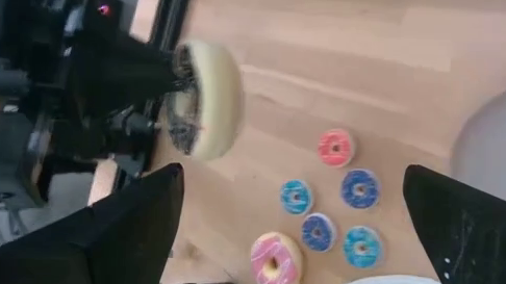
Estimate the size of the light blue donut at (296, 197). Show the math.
Real size ≈ 4.6 cm
Edge pixels: (296, 180), (296, 213)
Apparent size = 213 − 180 = 33 px
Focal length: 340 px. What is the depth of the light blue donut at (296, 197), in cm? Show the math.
Depth = focal length × real size / apparent size = 340 × 4.6 / 33 = 47.4 cm
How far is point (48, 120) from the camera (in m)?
0.193
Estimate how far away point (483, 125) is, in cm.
34.3
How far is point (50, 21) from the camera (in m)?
0.203
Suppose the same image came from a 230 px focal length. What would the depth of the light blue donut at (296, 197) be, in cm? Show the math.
Depth = focal length × real size / apparent size = 230 × 4.6 / 33 = 32.1 cm
